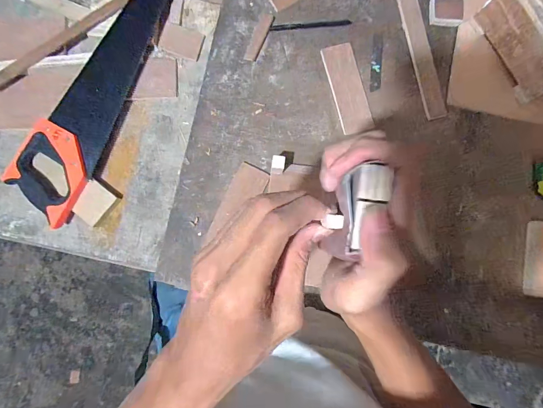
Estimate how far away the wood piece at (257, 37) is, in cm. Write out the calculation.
Edge pixels: (269, 13), (247, 61)
Actual span: about 8.5 cm
Span in pixels = sqrt((269 - 247)^2 + (61 - 13)^2) = 53 px
Focal length: about 320 px
Depth = focal length * actual span / span in pixels = 320 * 8.5 / 53 = 51.3 cm
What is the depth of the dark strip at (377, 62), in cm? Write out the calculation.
Edge pixels: (378, 33), (375, 91)
Actual span: about 9.5 cm
Span in pixels = sqrt((378 - 375)^2 + (91 - 33)^2) = 58 px
Depth = focal length * actual span / span in pixels = 320 * 9.5 / 58 = 52.4 cm
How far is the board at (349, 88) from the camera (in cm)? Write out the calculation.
Edge pixels: (334, 45), (359, 132)
Actual span: about 14.6 cm
Span in pixels = sqrt((359 - 334)^2 + (132 - 45)^2) = 91 px
Depth = focal length * actual span / span in pixels = 320 * 14.6 / 91 = 51.3 cm
